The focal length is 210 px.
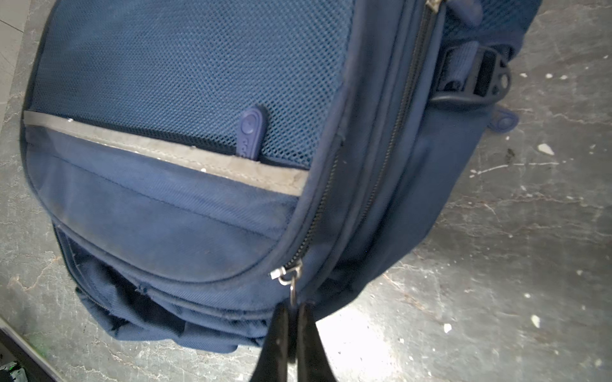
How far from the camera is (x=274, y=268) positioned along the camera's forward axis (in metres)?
0.085

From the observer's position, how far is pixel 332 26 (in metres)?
0.077

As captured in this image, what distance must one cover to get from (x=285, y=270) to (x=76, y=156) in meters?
0.165

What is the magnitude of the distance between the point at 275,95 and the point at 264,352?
84 millimetres

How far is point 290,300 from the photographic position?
89 mm

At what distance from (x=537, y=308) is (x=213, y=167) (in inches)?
8.46

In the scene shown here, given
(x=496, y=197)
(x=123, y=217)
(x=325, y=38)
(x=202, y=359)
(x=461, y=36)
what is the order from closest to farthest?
(x=325, y=38) → (x=461, y=36) → (x=123, y=217) → (x=496, y=197) → (x=202, y=359)

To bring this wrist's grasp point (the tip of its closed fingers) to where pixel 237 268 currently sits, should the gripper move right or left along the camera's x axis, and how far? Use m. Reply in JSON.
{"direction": "left", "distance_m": 0.023}

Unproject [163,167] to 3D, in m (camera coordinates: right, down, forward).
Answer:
(-0.065, -0.011, 0.108)

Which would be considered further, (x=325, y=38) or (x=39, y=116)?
(x=39, y=116)

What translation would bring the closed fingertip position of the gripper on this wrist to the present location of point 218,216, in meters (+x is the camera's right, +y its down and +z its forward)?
(-0.034, -0.040, 0.004)

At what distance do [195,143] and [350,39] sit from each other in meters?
0.077

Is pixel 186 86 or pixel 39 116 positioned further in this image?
pixel 39 116

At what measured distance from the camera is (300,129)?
0.080 meters

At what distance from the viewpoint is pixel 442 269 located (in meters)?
0.156

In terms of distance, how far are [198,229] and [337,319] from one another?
137mm

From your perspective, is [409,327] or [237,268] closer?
[237,268]

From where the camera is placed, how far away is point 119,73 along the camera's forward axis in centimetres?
12.9

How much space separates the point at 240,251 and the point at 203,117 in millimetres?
62

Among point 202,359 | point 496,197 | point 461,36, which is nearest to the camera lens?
point 461,36

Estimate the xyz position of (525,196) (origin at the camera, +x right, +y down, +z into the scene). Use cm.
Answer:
(15.7, 0.4, 14.4)

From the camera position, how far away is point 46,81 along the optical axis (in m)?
0.162

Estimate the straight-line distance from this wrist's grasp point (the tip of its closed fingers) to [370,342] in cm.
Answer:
11.4

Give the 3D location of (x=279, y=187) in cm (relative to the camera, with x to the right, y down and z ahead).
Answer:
(-0.6, -0.1, 8.2)

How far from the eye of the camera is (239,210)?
0.092 metres

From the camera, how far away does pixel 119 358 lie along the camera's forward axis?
252mm

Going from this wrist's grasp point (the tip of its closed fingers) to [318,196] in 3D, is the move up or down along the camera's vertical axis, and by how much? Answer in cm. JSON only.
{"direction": "up", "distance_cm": 4.8}
